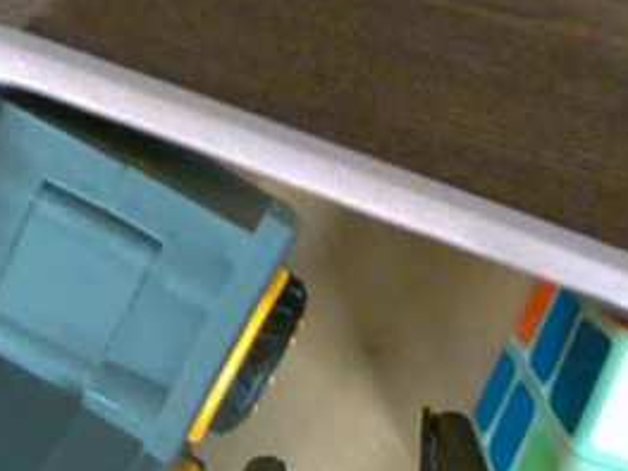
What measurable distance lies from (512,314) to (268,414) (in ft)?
0.186

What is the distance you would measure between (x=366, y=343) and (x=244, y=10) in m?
0.075

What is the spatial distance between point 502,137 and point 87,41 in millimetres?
89

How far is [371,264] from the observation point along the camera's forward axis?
164 mm

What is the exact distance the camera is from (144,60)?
0.529 feet

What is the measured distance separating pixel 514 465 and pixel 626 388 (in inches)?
1.21

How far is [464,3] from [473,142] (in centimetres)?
2.8

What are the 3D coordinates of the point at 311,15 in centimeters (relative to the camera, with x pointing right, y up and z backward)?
(-0.1, 4.5, -15.9)

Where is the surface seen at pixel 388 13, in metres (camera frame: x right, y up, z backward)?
(0.015, 0.046, -0.159)

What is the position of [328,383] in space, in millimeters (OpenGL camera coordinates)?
(3, -32, -169)

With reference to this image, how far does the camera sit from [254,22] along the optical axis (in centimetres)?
15.9

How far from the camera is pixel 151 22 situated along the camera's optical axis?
160mm

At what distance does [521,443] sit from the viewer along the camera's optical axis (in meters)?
0.134

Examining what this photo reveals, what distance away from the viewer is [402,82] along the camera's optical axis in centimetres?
16.1

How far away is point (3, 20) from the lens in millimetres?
161

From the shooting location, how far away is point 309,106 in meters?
0.162

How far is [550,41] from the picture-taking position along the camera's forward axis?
159 mm
